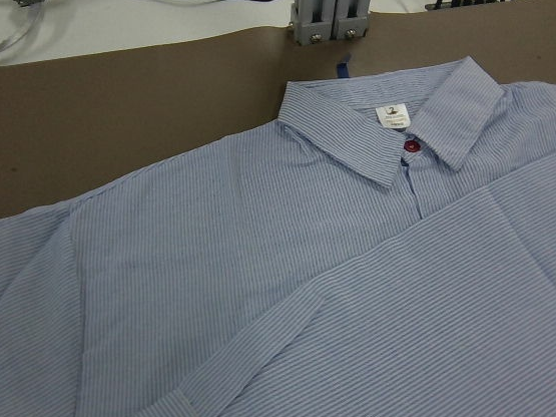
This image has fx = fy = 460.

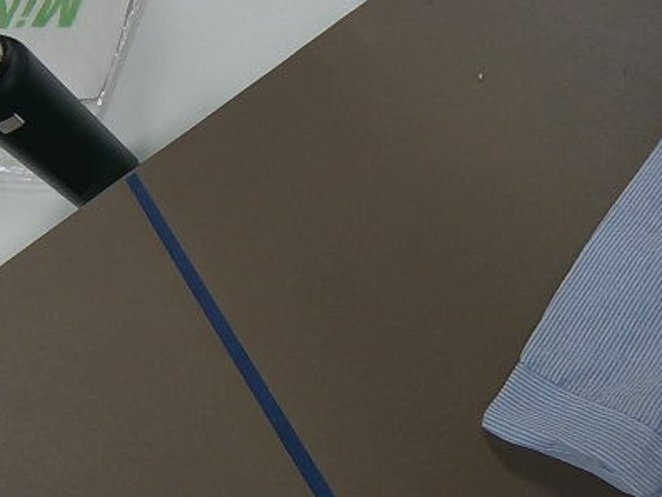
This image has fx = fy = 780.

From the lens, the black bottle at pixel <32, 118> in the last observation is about 59.8 cm away.
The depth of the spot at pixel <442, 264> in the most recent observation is 50.0 cm.
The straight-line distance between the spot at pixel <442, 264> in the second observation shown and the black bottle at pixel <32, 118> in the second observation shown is 33.4 cm.
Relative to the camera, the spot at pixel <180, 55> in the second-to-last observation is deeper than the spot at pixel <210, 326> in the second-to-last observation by 11.7 cm.
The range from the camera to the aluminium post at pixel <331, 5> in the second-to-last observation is 39.1 cm.
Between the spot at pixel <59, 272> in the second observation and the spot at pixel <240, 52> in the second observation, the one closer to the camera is the spot at pixel <59, 272> in the second observation.
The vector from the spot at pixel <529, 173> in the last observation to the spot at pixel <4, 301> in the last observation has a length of 39.4 cm.
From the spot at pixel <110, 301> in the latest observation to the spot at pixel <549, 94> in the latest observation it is 34.2 cm.
